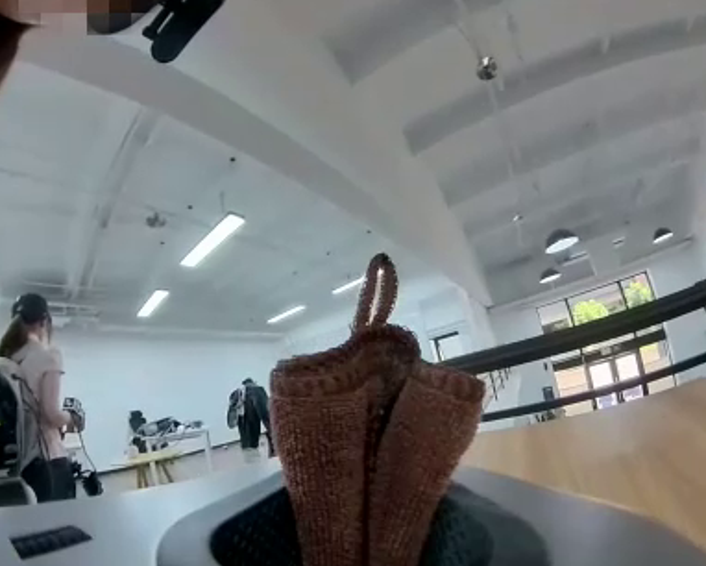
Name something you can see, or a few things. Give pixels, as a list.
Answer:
- cloth [359, 468]

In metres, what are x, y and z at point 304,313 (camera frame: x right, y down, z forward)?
(-1.360, 0.837, 7.664)

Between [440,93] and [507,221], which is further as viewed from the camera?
[507,221]

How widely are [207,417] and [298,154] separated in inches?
276.34

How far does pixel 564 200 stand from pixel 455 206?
2630 mm

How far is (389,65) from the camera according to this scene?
7.916 ft

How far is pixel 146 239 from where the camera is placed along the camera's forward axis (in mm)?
3978

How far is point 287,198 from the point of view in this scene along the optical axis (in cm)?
416.4

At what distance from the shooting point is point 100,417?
4.18 m

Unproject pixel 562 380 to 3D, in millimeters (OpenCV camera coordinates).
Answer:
(6154, 2686, 6713)

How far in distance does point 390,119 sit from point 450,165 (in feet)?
4.54

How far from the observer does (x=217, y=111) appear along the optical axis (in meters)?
1.09

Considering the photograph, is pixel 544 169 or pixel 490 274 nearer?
pixel 544 169

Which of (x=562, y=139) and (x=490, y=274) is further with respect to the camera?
(x=490, y=274)

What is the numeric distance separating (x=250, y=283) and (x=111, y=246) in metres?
3.12

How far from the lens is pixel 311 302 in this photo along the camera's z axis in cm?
770.4

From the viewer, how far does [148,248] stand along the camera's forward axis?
13.803 feet

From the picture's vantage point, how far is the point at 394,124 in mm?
3413
